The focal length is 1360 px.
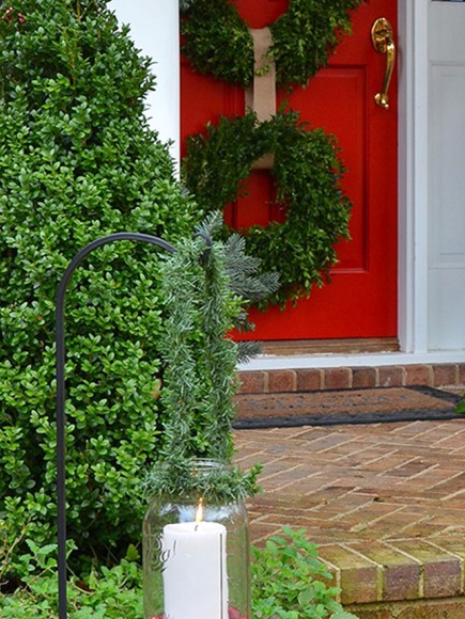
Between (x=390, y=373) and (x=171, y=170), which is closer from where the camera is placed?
(x=171, y=170)

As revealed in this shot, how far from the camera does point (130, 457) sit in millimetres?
2115

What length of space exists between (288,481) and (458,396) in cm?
147

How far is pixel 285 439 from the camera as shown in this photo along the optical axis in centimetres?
408

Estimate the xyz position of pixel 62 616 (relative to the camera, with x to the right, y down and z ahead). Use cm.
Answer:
(-22, 39, 173)

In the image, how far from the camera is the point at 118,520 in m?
2.14

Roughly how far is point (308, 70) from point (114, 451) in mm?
3088

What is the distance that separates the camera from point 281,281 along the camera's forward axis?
16.0ft

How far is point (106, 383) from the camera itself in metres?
2.14

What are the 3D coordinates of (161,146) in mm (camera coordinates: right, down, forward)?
(-118, -273, 2271)

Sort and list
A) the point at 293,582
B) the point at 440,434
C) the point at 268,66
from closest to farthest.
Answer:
the point at 293,582 → the point at 440,434 → the point at 268,66

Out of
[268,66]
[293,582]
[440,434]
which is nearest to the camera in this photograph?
[293,582]

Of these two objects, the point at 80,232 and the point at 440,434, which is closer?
the point at 80,232

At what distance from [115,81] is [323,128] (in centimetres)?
288

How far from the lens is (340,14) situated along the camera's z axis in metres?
4.95

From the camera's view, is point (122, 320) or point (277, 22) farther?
point (277, 22)

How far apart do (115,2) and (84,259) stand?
0.64 metres

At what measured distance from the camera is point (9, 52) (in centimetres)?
224

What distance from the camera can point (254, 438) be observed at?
13.4 feet

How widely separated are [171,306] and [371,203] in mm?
3278

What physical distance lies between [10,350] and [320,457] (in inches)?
70.6

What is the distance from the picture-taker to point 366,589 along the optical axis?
103 inches

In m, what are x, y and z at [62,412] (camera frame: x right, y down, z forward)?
(-0.23, 0.14, 1.81)
